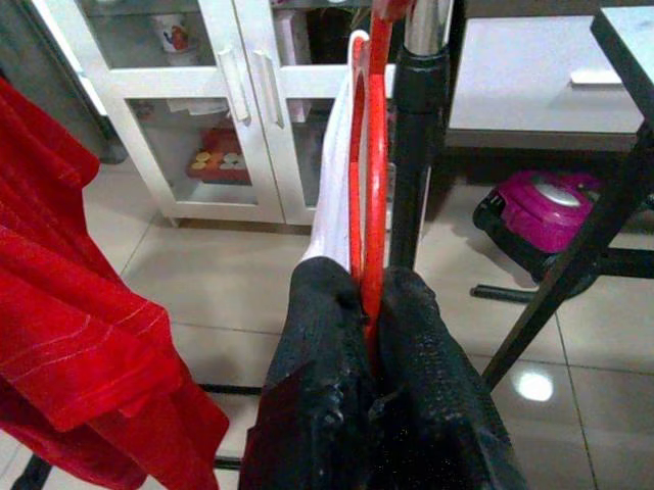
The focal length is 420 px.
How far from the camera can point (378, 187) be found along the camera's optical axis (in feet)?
0.251

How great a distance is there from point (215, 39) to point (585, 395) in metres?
0.969

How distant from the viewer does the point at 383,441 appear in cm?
6.2

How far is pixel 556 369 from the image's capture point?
82.7cm

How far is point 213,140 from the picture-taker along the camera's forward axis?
121.2 centimetres

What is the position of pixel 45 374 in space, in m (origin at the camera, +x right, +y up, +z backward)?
(-0.156, -0.074, -0.231)

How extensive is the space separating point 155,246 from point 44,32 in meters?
0.654

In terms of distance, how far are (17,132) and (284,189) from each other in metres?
0.612

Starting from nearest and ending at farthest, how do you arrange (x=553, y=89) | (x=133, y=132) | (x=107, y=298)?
(x=107, y=298) < (x=553, y=89) < (x=133, y=132)

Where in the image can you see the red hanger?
(368,153)

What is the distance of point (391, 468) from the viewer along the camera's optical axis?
60 millimetres

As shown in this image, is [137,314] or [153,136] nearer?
[137,314]

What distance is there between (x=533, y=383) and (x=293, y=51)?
2.602 ft

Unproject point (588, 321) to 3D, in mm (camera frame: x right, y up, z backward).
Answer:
(560, -168, -874)

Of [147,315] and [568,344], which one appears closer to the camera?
[147,315]

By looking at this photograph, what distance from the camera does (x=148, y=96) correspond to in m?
0.865

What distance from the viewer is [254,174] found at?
0.968 metres

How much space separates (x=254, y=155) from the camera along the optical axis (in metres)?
0.929
